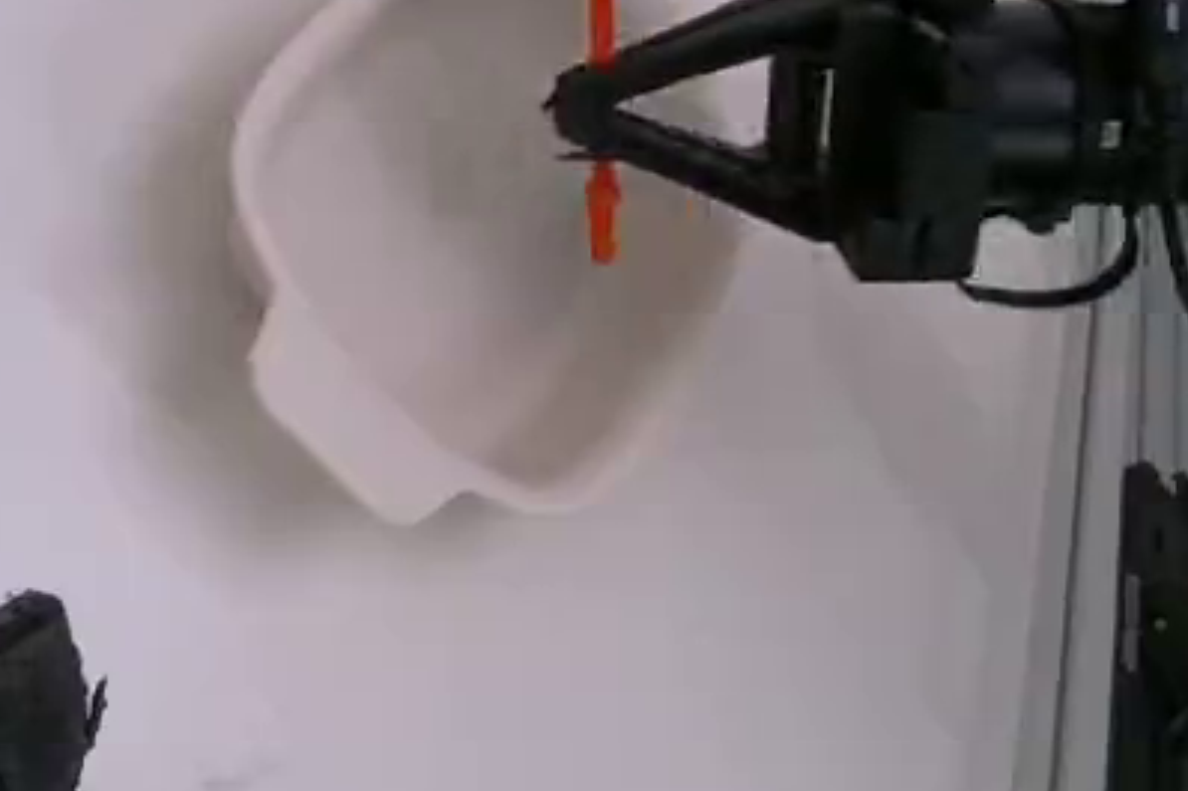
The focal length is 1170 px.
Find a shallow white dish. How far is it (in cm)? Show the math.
Position in the image: (446, 344)
Opposite edges: (331, 5), (594, 494)
Size in pixels = sqrt((594 - 331)^2 + (494 - 5)^2) = 555 px
Actual size ≈ 14.9 cm
Distance from the camera = focal length * actual size / size in pixels = 1170 * 14.9 / 555 = 31.4 cm
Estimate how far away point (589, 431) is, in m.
0.343
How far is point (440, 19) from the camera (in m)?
0.383
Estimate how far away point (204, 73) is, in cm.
32.1
